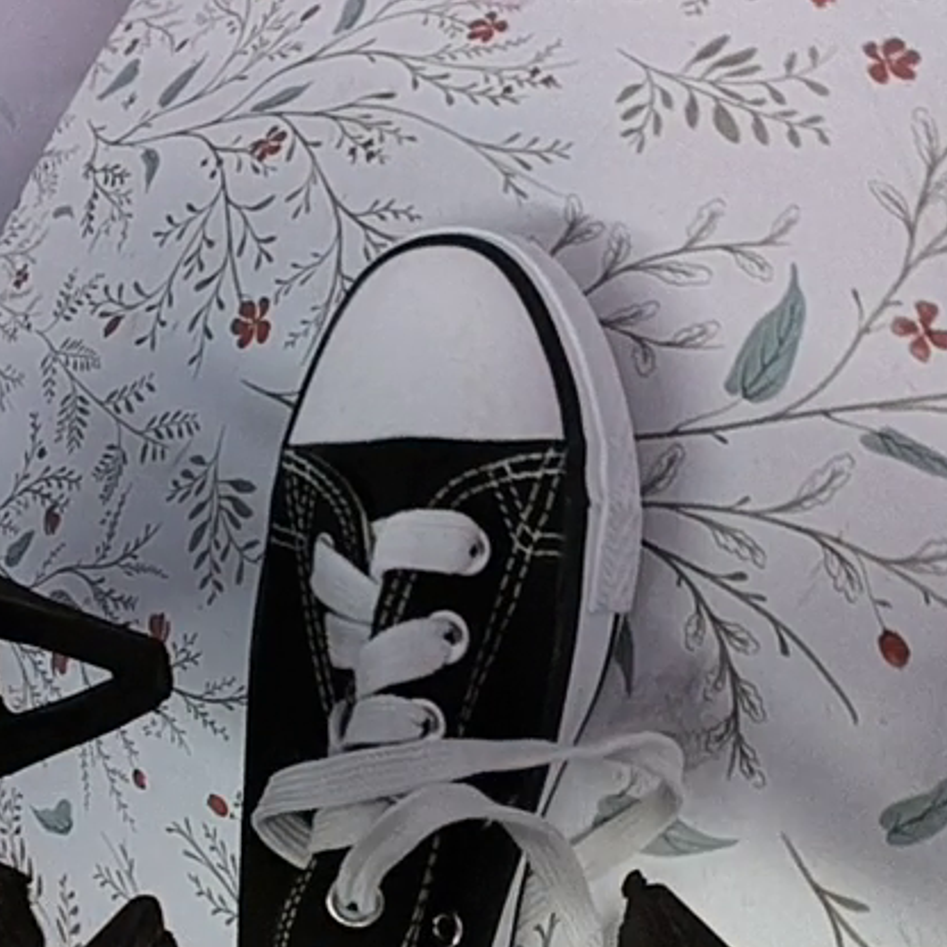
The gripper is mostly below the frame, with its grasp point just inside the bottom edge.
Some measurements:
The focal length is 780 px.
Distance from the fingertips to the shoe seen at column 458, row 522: 0.074m.
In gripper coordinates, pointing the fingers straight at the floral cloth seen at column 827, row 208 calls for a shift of 0.103m to the right and 0.092m up.
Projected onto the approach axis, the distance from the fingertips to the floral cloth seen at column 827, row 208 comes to 0.108m.
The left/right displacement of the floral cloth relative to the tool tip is 0.103m to the right.
